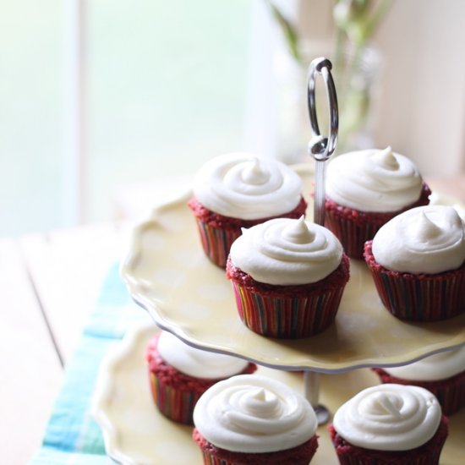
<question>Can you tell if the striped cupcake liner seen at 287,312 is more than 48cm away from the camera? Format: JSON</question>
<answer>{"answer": true}</answer>
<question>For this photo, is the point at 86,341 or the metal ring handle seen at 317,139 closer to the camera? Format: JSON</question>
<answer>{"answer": "metal ring handle seen at 317,139"}</answer>
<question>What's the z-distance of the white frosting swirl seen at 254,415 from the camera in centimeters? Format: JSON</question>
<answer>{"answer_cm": 80.5}</answer>
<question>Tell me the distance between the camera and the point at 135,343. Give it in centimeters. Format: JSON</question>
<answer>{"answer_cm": 97.4}</answer>
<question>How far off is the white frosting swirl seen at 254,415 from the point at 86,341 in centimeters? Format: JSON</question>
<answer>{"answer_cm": 22.3}</answer>
